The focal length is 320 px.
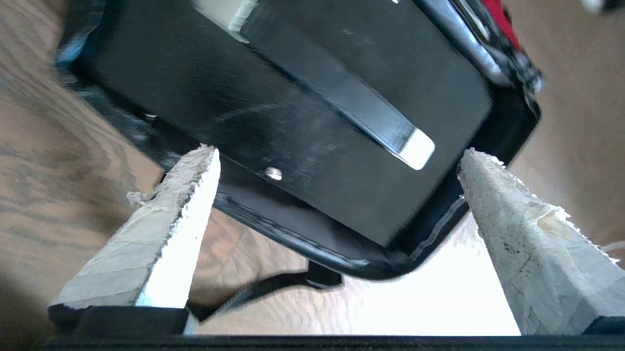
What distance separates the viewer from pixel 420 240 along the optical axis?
0.855 feet

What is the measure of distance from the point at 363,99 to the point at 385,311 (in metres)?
0.388

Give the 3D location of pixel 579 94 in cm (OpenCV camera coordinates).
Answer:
(40.7, -12.8, 48.0)

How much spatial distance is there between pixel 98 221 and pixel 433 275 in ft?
1.515

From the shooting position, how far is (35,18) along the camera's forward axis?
0.897ft

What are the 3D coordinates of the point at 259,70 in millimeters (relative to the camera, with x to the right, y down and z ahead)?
(-35, -67, 198)

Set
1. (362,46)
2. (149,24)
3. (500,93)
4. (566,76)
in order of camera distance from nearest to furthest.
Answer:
1. (149,24)
2. (362,46)
3. (500,93)
4. (566,76)

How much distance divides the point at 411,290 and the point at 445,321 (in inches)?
4.21

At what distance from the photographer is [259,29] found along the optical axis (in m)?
0.184

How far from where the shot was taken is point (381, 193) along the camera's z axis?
0.253 meters

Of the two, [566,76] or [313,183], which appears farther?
[566,76]

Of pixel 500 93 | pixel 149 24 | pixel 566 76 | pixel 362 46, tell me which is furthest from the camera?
pixel 566 76

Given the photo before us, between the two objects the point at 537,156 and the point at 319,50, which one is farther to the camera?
the point at 537,156

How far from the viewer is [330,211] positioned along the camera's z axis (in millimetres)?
243

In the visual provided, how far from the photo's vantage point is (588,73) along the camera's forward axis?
0.473 meters

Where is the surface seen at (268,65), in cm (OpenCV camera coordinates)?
(-2.9, -7.1, 19.9)

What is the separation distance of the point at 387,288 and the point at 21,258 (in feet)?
1.463

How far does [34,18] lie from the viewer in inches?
10.75

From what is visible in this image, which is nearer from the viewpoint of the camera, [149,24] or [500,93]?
[149,24]

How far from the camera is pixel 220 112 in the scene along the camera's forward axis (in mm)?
198

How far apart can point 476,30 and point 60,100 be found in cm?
36.5

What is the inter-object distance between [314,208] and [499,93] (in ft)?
0.598

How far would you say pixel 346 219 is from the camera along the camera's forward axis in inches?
9.80
